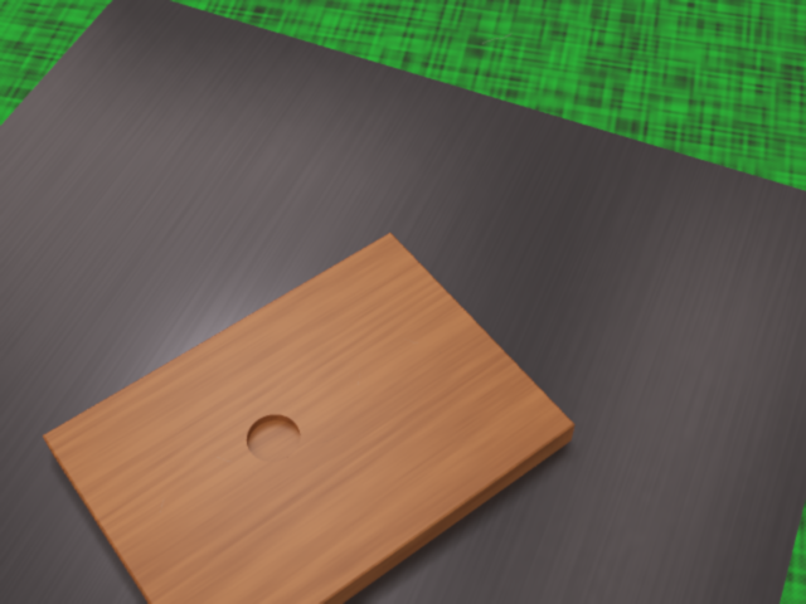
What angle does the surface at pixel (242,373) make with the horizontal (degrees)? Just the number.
0
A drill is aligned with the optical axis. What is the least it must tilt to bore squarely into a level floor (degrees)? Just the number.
35
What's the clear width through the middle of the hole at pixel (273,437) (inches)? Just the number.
0.6
